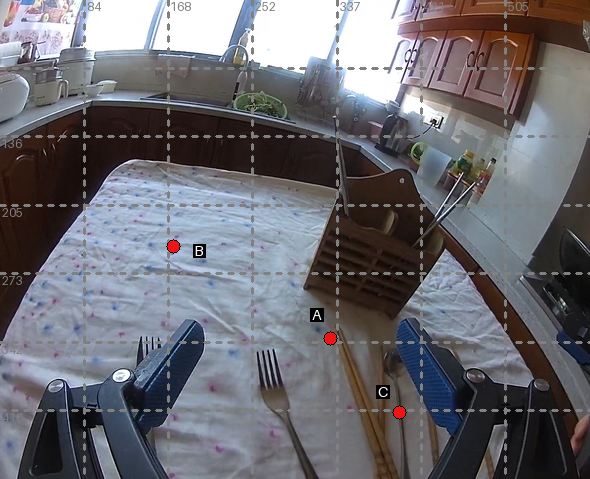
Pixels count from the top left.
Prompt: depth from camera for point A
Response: roughly 29.5cm

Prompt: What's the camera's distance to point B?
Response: roughly 34.5cm

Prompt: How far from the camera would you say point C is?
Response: roughly 22.6cm

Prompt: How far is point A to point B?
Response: roughly 24.3cm

